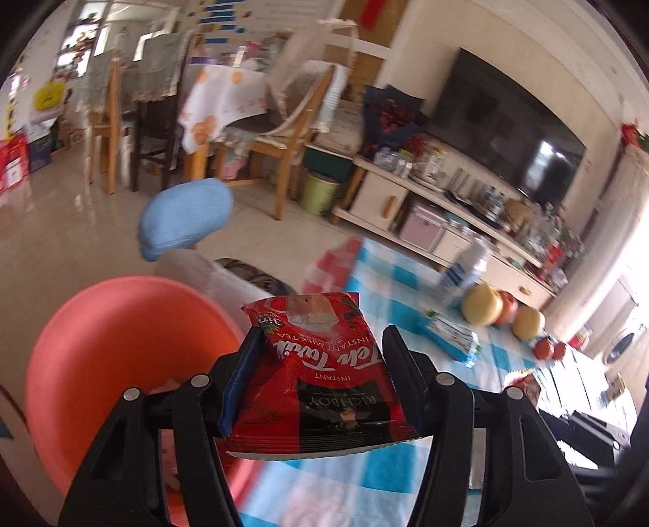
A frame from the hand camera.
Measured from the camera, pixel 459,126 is 122 cm away.
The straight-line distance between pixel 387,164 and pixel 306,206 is 58 cm.
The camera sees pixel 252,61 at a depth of 88 cm.
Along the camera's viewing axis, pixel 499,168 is 128 cm out.
